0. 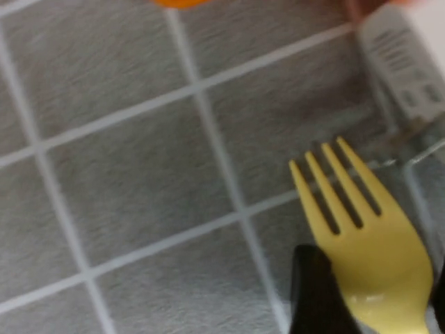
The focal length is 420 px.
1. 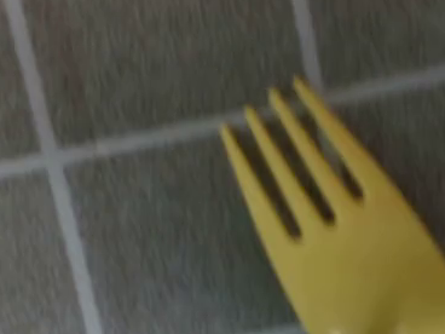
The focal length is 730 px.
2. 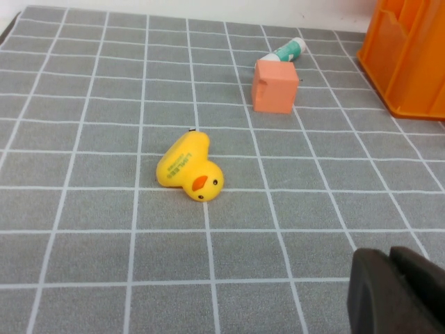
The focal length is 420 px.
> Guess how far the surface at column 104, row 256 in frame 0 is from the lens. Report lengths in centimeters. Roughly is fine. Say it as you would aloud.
Thirteen centimetres.
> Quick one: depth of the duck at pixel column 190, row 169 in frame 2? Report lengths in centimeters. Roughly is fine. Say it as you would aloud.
Twenty-nine centimetres.
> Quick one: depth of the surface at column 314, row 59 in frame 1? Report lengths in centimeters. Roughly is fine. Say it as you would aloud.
Fourteen centimetres.
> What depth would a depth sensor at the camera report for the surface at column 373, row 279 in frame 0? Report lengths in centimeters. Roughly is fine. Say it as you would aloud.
Eleven centimetres.
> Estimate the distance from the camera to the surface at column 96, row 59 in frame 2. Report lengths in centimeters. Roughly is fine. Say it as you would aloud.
Forty-six centimetres.
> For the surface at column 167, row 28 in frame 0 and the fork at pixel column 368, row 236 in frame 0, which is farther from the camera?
The surface at column 167, row 28 in frame 0.
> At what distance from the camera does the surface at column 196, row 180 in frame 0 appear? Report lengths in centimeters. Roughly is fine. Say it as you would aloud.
Thirteen centimetres.
